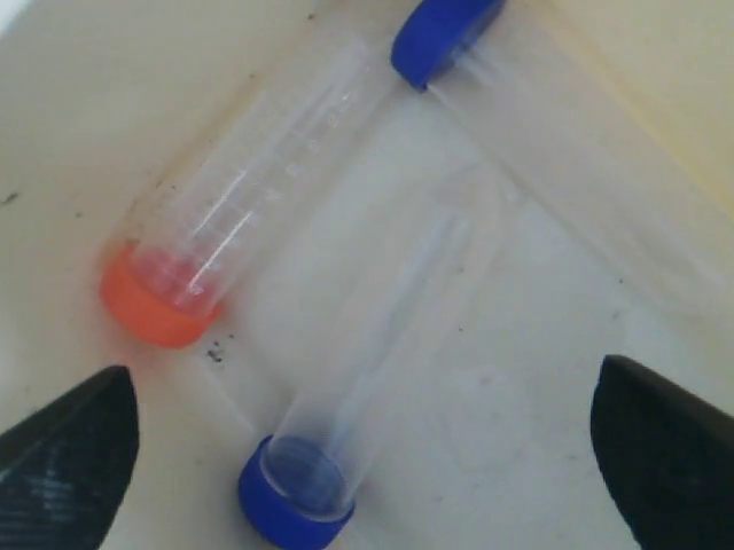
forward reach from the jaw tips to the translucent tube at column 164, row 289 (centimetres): 4.9
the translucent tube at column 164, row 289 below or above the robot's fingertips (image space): above
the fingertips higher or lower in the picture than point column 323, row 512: higher
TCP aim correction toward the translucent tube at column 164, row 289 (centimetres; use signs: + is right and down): [-5.7, -0.4]
